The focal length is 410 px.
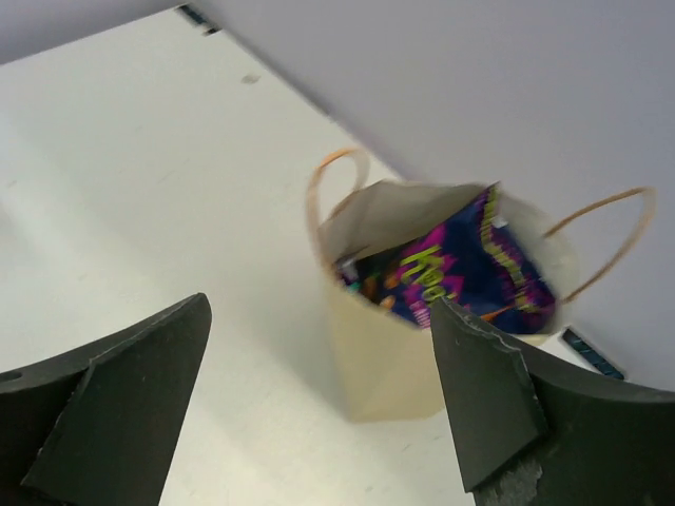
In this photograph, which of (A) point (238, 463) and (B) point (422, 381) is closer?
(B) point (422, 381)

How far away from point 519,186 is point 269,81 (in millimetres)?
513

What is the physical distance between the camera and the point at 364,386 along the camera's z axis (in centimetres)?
43.5

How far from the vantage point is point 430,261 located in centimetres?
39.9

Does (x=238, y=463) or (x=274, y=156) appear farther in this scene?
(x=274, y=156)

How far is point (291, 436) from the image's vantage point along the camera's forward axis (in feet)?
1.650

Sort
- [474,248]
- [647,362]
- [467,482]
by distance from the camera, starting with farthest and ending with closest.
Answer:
[647,362], [474,248], [467,482]

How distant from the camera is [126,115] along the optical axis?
2.323 ft

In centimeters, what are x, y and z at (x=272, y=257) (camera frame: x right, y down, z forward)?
(-9.8, -0.2, 61.9)

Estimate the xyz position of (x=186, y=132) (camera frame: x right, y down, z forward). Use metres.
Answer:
(-0.262, -0.219, 0.710)

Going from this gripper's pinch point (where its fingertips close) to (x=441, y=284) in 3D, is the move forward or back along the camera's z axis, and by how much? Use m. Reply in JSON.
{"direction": "forward", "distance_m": 0.249}

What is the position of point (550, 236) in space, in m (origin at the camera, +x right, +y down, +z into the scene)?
(0.196, -0.021, 0.380)

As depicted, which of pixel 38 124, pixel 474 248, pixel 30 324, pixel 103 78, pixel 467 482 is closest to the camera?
pixel 467 482

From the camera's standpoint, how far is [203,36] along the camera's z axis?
33.19 inches

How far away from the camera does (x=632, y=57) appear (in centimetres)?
41.1

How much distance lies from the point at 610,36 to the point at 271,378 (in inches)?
21.18

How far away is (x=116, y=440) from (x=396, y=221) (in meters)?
0.388

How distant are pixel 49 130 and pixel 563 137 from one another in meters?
0.770

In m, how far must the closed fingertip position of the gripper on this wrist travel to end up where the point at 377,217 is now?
0.298

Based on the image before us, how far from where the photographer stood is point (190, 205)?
64.0cm

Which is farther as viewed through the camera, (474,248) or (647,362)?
(647,362)

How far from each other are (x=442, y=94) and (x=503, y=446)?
0.588 meters

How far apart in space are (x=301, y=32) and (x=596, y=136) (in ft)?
1.663

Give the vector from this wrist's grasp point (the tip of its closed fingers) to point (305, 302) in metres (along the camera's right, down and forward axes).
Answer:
(-0.040, 0.045, 0.444)

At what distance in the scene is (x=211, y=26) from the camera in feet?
2.831

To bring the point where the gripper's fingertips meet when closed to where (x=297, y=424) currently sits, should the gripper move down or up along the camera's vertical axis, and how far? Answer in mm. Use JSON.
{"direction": "down", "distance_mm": 189}

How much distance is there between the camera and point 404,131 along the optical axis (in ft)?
2.245
